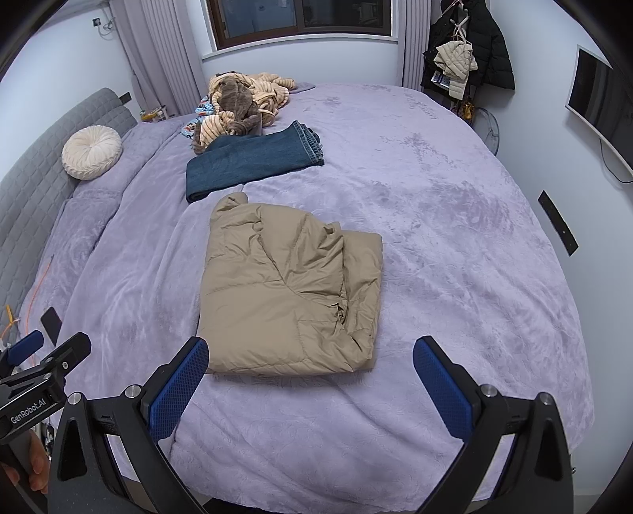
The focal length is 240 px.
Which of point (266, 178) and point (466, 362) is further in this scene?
point (266, 178)

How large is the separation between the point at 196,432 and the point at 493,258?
0.688m

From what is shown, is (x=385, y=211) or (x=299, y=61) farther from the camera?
(x=299, y=61)

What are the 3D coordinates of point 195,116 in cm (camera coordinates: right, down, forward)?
(-74.7, -98.8, 123.0)

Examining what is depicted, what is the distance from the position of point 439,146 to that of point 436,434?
0.859 m

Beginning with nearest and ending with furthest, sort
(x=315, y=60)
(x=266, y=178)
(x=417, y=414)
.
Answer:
(x=417, y=414)
(x=266, y=178)
(x=315, y=60)

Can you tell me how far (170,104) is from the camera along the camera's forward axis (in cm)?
153.1

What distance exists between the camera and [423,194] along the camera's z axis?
56.2 cm

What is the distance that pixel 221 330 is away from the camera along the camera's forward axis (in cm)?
32.2

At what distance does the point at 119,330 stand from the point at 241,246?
0.368 m

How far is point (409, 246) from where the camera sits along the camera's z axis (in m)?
0.483

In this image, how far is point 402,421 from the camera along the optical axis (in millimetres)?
303

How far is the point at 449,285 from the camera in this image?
426 mm

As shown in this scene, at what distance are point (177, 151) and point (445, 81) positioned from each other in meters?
1.718

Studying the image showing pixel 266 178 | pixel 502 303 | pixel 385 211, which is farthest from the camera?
pixel 266 178

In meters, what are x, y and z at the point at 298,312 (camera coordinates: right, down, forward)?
(-0.015, 0.059, 0.323)

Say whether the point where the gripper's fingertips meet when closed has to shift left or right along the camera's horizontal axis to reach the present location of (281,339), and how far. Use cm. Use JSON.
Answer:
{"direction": "left", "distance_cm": 3.8}

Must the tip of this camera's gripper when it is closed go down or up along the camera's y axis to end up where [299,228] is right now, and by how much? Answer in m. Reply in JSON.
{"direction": "up", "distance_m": 0.100}

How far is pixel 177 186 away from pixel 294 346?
2.226 feet

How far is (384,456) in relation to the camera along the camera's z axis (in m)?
0.276

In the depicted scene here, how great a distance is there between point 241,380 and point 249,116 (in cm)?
84.5

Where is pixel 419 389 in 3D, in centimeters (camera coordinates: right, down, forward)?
(17.3, 19.1, 32.7)

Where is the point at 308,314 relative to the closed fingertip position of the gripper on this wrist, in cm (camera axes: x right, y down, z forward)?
(-0.3, 2.5, 19.3)

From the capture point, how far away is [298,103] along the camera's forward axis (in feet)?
3.257

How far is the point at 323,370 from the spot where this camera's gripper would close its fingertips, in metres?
0.178

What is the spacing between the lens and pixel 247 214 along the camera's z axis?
417mm

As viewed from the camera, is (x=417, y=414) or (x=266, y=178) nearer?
(x=417, y=414)
